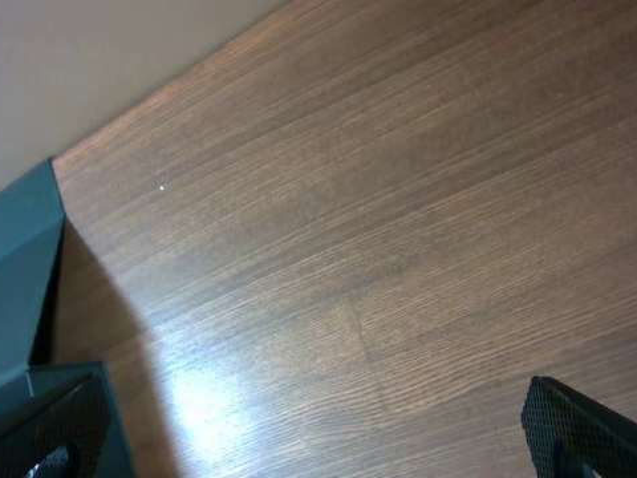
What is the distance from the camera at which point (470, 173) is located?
0.34 m

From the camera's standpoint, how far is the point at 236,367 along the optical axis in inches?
14.76

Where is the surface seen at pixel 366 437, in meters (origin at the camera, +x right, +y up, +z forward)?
(0.037, -0.153, 0.332)

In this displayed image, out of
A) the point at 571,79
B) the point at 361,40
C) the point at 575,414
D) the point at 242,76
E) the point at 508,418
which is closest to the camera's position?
the point at 575,414

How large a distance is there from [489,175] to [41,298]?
40.4 cm

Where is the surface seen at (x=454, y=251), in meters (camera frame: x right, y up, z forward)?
(0.106, -0.010, 0.335)

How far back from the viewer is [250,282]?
1.262ft

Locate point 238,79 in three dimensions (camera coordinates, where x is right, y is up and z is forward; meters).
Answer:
(-0.080, 0.159, 0.426)

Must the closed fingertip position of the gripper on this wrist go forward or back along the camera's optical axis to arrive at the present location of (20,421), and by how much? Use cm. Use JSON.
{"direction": "back", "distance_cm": 2.6}

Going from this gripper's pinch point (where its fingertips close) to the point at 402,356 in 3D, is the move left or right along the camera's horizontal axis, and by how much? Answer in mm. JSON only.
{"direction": "right", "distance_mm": 66}

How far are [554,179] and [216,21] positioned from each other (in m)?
0.34

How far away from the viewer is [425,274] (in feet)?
1.11

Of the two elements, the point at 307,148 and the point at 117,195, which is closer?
the point at 307,148

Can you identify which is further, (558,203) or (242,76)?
(242,76)

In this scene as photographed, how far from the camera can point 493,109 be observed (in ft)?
1.13

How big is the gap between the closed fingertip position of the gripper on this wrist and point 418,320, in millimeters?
254

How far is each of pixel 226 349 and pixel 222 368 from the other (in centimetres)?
1.6

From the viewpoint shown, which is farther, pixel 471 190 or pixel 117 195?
pixel 117 195

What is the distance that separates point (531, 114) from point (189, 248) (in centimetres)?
31.8

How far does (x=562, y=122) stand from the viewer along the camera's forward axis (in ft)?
1.07

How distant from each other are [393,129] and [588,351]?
22.3cm

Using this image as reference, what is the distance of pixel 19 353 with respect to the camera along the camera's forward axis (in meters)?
0.36

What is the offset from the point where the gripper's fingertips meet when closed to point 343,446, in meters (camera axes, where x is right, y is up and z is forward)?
(0.020, -0.128, 0.241)

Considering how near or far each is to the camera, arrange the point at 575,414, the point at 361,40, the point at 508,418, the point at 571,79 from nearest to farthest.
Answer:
the point at 575,414 → the point at 508,418 → the point at 571,79 → the point at 361,40

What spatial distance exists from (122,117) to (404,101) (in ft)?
0.99

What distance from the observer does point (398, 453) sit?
12.71 inches

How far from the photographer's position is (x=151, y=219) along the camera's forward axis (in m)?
0.43
